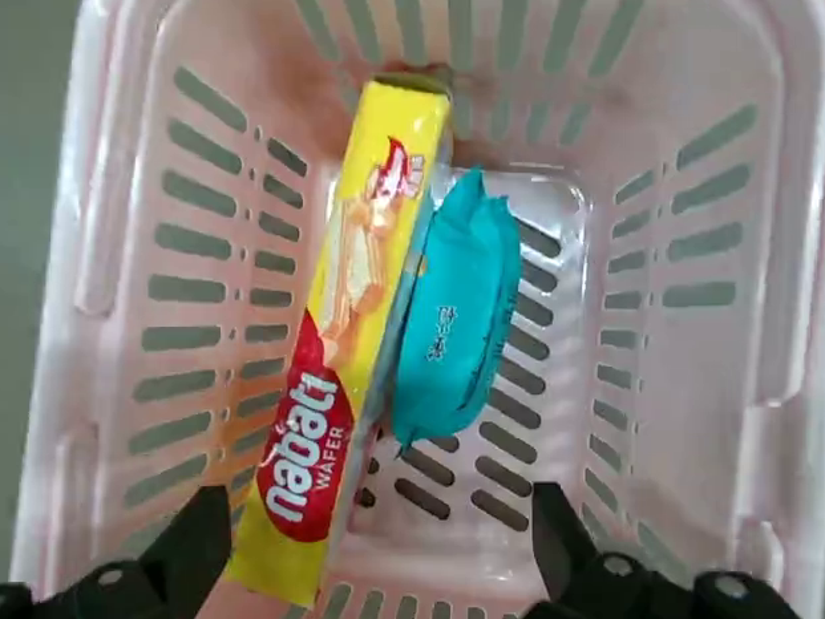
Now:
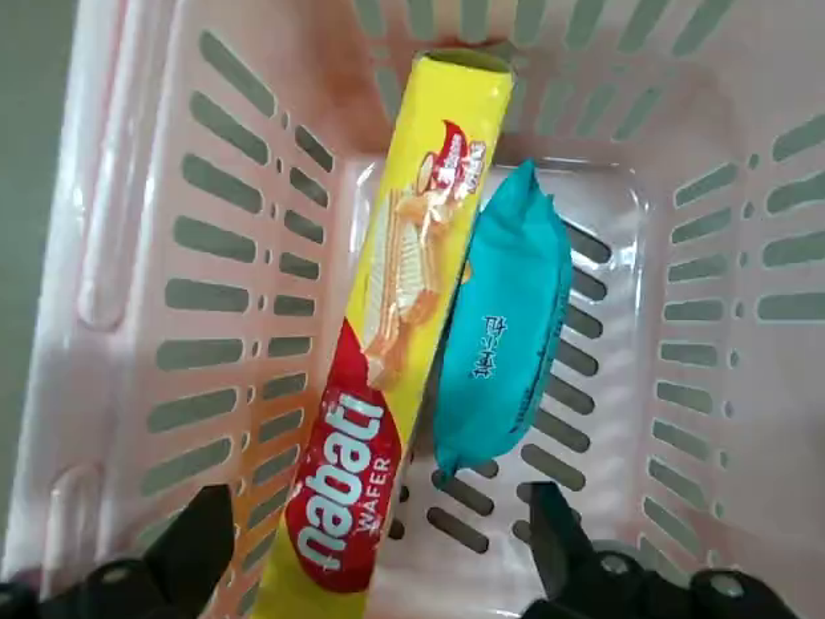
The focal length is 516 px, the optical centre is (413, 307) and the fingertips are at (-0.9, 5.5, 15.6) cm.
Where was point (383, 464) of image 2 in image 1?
[337, 432]
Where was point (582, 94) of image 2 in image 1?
[523, 108]
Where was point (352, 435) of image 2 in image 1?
[311, 407]
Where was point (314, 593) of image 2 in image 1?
[282, 542]
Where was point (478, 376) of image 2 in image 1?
[431, 359]
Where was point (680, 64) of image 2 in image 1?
[598, 84]
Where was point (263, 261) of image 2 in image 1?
[239, 258]
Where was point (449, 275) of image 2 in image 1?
[393, 270]
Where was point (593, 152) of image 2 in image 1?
[543, 156]
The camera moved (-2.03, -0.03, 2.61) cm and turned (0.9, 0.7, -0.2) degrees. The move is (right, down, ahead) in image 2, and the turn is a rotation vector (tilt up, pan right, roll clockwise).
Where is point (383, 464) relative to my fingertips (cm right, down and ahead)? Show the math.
Same point in image 1: (337, 432)
Lens distortion: small
Without the rotation = (337, 432) rotated by (-0.9, -0.7, 0.2) degrees = (330, 441)
Shift in x = 330 − 383 = -53 px
Pixels from centre = 330 − 413 = -83 px
Depth = (focal length × move right − pixels from centre × move ahead) / shift = (516 × (-2.03) − (-83) × 2.61) / (-53) = (-1047.48 − (-216.63)) / (-53) = -830.85 / (-53) = 15.7 cm
Right of the camera = (x − centre x) × depth / focal length = (383 − 413) × 15.7 / 516 = -0.9 cm
Down from the camera = (y − centre y) × depth / focal length = (464 − 307) × 15.7 / 516 = 4.8 cm
Offset = (right, down, depth) − fingertips = (-0.9, 4.8, 15.7) − (-0.9, 5.5, 15.6) = (0.0, -0.7, 0.1) cm
Between the fingers? yes
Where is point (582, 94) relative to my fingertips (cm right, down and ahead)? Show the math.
Same point in image 1: (523, 108)
Lens distortion: small
Without the rotation = (523, 108) rotated by (-0.9, -0.7, 0.2) degrees = (516, 118)
Shift in x = 516 − 582 = -66 px
Pixels from centre = 516 − 413 = 103 px
Depth = (focal length × move right − pixels from centre × move ahead) / shift = (516 × (-2.03) − 103 × 2.61) / (-66) = (-1047.48 − 268.83) / (-66) = -1316.31 / (-66) = 19.9 cm
Right of the camera = (x − centre x) × depth / focal length = (582 − 413) × 19.9 / 516 = 6.5 cm
Down from the camera = (y − centre y) × depth / focal length = (94 − 307) × 19.9 / 516 = -8.2 cm
Offset = (right, down, depth) − fingertips = (6.5, -8.2, 19.9) − (-0.9, 5.5, 15.6) = (7.4, -13.7, 4.3) cm
Between the fingers? no
